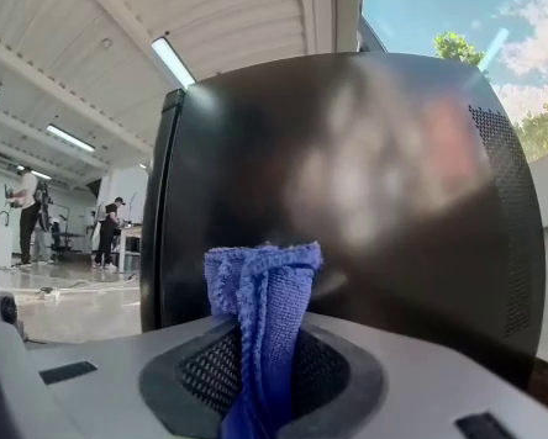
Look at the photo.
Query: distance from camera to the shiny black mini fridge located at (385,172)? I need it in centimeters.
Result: About 11.2 cm from the camera.
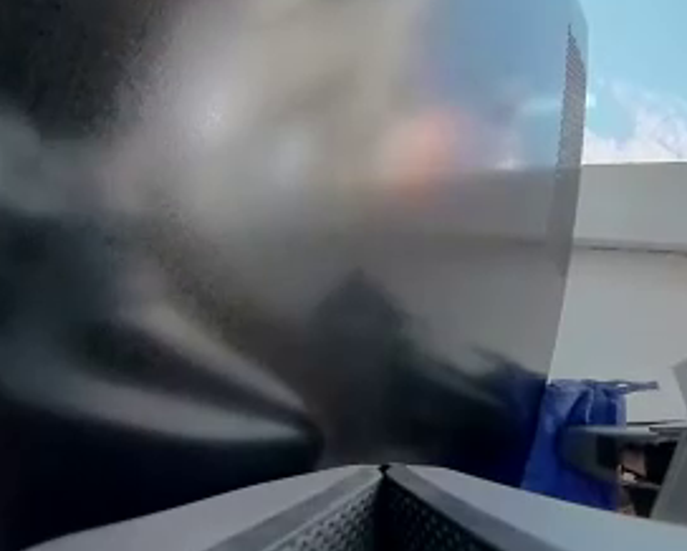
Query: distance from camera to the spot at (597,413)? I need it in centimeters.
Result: About 22.6 cm from the camera.
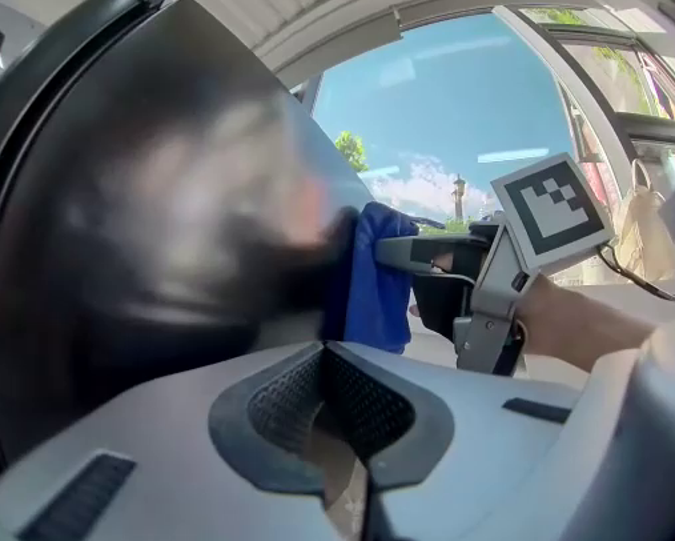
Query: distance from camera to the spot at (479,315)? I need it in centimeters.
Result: About 12.7 cm from the camera.
